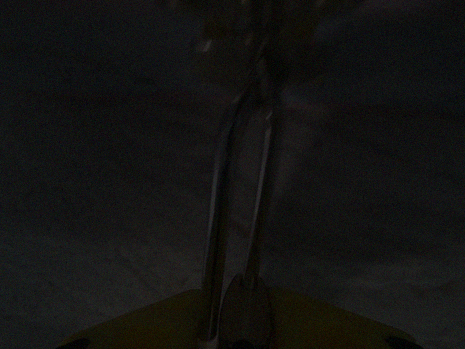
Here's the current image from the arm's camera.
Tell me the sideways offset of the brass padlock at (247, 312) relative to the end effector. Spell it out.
Three millimetres right

